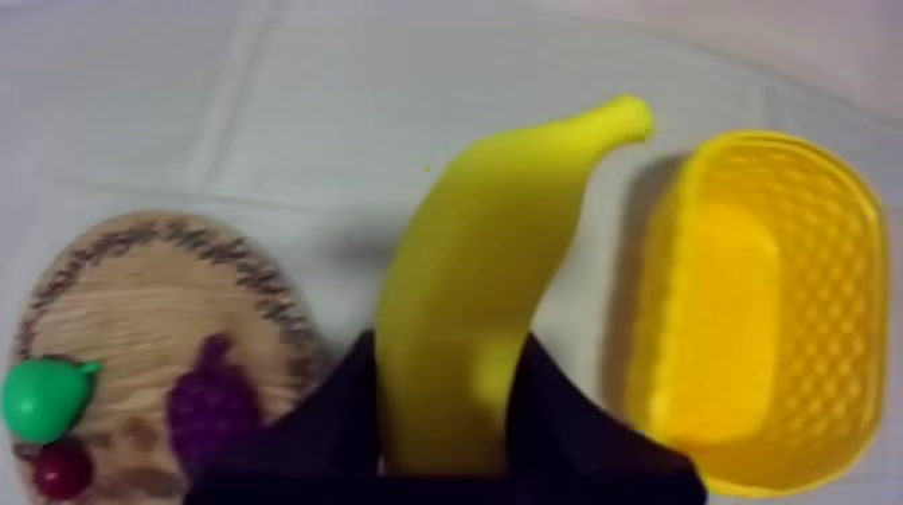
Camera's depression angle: 78 degrees
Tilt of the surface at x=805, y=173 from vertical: 8 degrees
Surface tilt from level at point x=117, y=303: 5 degrees
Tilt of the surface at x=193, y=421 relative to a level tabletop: 6 degrees
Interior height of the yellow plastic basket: 10.4 cm
